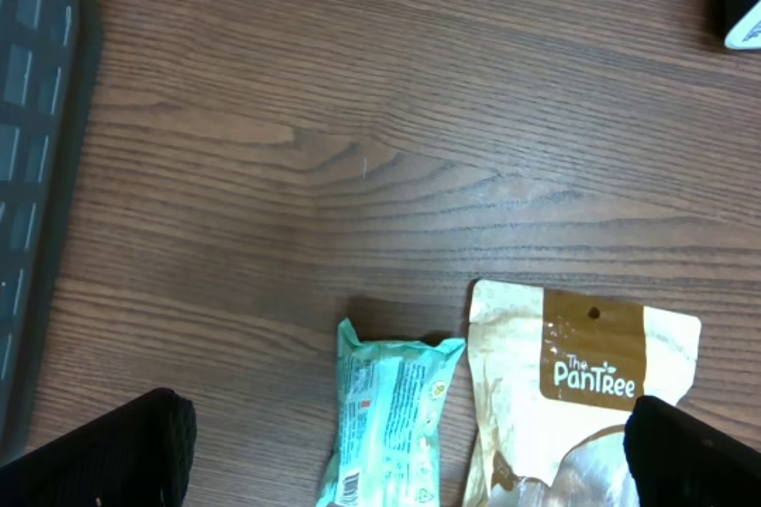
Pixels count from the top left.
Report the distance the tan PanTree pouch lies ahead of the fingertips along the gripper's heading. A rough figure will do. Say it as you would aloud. One hundred forty-nine millimetres.
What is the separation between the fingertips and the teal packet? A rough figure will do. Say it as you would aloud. One hundred seventy-five millimetres.
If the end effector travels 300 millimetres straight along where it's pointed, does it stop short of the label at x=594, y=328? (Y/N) N.
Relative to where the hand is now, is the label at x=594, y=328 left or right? Right.
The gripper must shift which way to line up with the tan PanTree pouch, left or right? Right.
